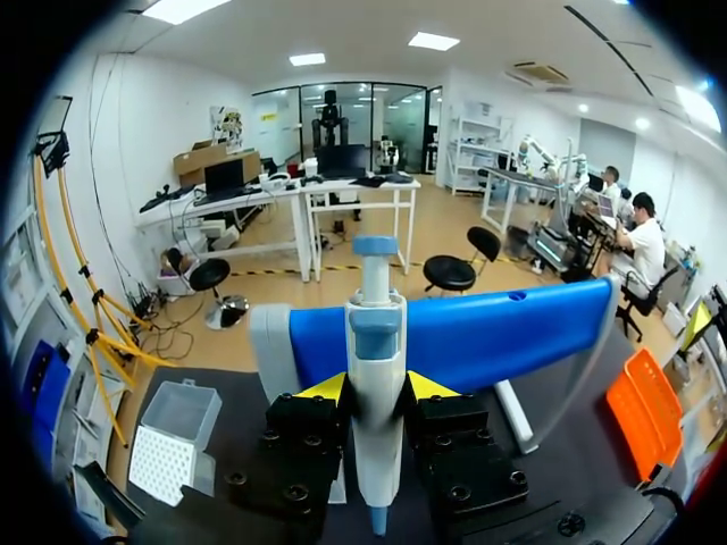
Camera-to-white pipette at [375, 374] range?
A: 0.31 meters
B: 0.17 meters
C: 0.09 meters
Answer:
C
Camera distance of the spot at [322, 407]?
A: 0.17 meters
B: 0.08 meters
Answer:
B
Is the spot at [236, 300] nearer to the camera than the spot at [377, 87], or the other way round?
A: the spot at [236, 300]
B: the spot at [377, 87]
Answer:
A
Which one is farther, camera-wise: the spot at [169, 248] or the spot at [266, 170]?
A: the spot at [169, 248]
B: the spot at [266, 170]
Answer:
B
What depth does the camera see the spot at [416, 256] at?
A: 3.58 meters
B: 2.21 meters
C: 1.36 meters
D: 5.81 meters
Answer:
B
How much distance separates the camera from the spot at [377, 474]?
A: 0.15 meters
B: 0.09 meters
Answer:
B
